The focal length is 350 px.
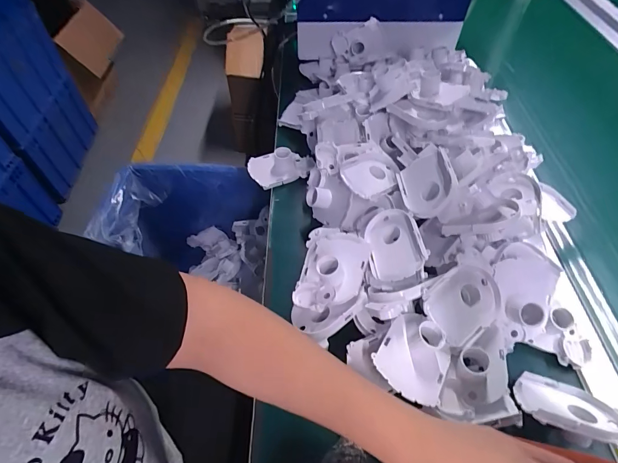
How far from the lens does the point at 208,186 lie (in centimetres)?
76.8

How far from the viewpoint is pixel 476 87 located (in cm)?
54.2

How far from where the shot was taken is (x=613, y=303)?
52.79 inches

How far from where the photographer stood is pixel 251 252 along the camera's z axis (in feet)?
2.570

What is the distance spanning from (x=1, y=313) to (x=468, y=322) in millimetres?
372

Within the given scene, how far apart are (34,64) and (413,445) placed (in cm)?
153.1

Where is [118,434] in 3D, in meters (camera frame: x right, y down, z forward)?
(-0.136, 0.145, 0.252)

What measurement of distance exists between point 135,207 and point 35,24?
3.013 feet

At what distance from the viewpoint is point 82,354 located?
0.242 meters

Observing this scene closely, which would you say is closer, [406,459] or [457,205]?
[406,459]

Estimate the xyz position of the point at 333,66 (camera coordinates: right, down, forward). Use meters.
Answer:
(0.051, -0.337, 0.719)

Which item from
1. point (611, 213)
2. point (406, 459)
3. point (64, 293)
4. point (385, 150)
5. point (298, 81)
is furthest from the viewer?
point (611, 213)

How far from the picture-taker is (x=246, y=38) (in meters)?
1.041

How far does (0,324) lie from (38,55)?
138.7 centimetres

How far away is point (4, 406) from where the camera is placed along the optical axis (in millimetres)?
196

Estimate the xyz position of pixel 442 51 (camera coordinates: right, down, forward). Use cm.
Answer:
(25.3, -34.1, 66.8)

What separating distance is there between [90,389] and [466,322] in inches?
13.02

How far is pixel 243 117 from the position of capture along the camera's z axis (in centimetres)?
146.3

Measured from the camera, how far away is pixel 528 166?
19.41 inches

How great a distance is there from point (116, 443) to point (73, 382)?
0.055 m

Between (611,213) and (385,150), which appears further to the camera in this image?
(611,213)

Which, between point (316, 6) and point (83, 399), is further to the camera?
point (316, 6)

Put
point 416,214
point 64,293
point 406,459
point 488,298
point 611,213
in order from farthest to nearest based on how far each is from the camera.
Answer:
point 611,213, point 416,214, point 488,298, point 406,459, point 64,293
